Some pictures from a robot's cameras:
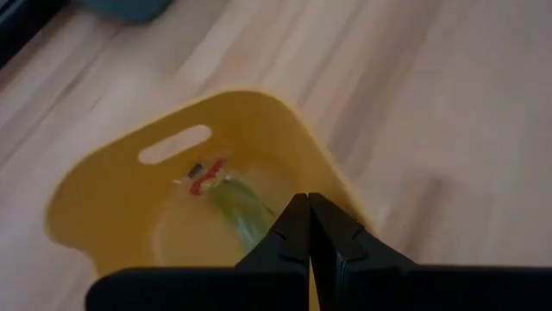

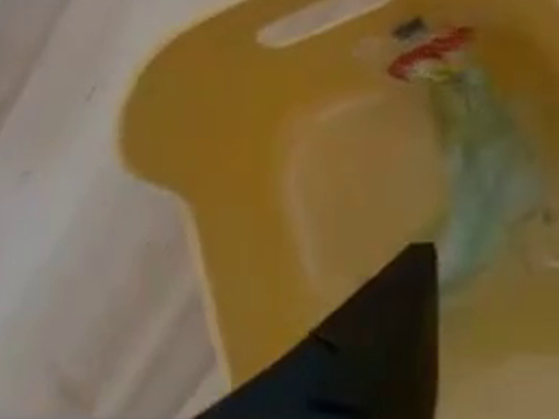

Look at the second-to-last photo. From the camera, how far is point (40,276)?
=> 6.0 inches
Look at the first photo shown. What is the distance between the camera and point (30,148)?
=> 7.2 inches
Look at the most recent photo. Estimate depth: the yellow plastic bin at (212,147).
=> 7.3 inches
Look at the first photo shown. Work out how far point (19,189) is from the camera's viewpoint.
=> 6.9 inches
